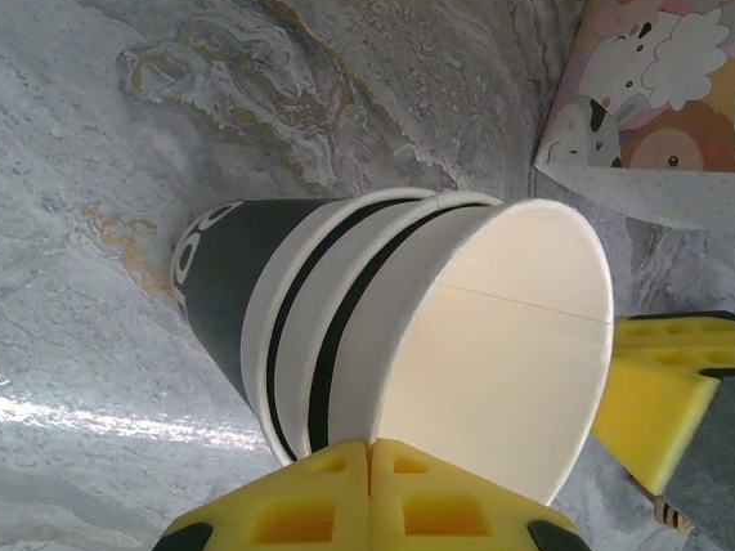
Prompt: What's the camera depth reading for point <718, 455> in cm?
Response: Roughly 12.8 cm.

Prompt: I need to know which of point <548, 140> and point <633, 307> is farther from the camera.
Response: Point <633, 307>.

Prompt: Less than 20 cm from the camera: is that where point <704, 511> is? True or false?
Response: True.

Prompt: For the log: distance between point <548, 140> and point <633, 307> in cm?
Response: Roughly 21.3 cm.

Prompt: What's the depth of point <523, 211> in this frame in cm?
Response: Roughly 10.7 cm.

Prompt: How far is point <718, 455> to point <218, 462> in cm?
Response: Roughly 21.0 cm.

